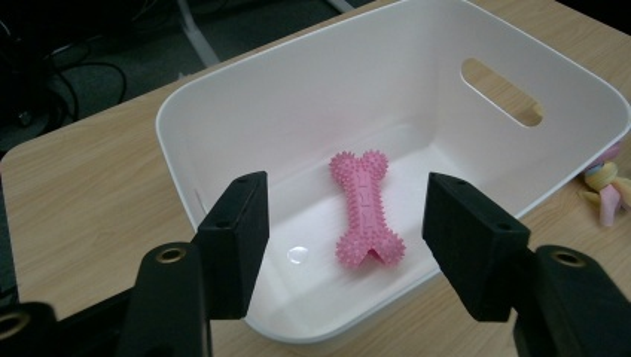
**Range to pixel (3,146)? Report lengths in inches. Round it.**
47

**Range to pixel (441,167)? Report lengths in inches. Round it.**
13

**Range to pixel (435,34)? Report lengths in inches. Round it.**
11

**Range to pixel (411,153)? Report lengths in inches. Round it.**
14

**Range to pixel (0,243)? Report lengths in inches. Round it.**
41

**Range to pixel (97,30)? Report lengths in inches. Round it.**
62

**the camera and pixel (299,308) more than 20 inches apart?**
No.

